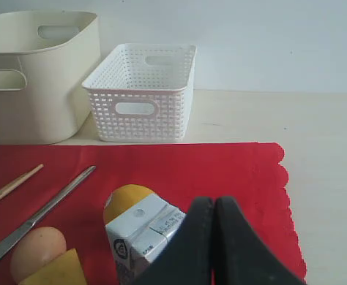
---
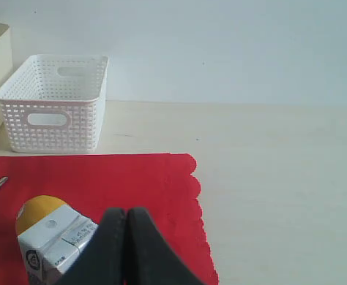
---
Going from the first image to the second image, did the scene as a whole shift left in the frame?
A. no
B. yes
B. yes
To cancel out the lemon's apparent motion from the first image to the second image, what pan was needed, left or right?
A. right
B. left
B. left
